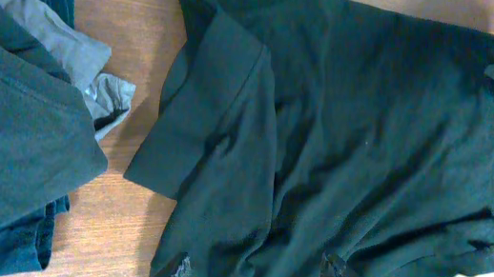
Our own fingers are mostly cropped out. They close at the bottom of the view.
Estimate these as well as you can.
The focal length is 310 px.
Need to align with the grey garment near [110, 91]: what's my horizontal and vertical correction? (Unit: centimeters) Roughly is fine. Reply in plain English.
Needs 14cm to the left and 0cm up to point at the grey garment near [110, 91].

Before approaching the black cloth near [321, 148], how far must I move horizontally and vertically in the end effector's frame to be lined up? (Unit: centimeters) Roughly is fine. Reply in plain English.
The alignment correction needed for the black cloth near [321, 148] in the gripper's frame is 8cm to the right and 8cm down.

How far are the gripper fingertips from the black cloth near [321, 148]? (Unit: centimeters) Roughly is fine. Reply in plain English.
Estimated at 30cm.

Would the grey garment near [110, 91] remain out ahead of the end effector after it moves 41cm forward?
no

